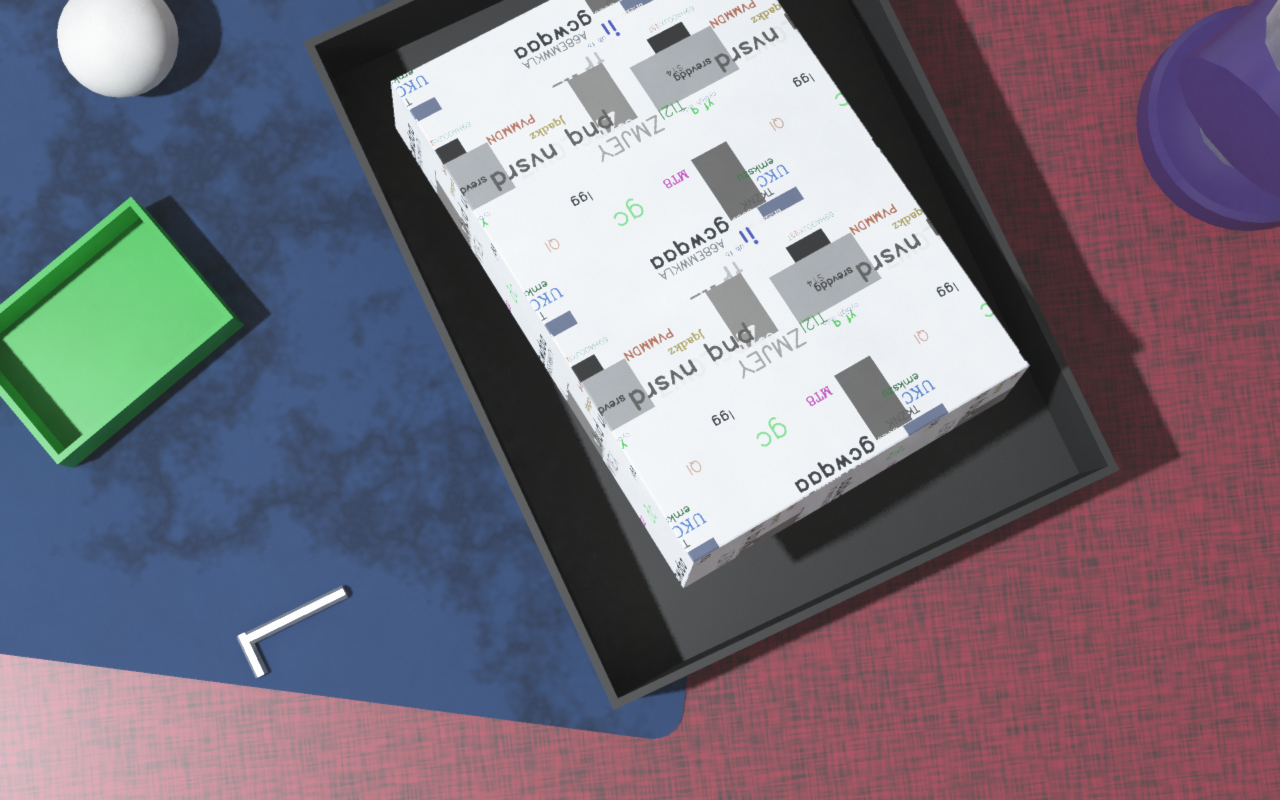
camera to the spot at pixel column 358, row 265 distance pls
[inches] 46.8
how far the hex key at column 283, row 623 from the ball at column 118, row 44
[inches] 13.2
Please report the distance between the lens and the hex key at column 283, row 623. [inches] 45.8
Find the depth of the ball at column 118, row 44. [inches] 44.7
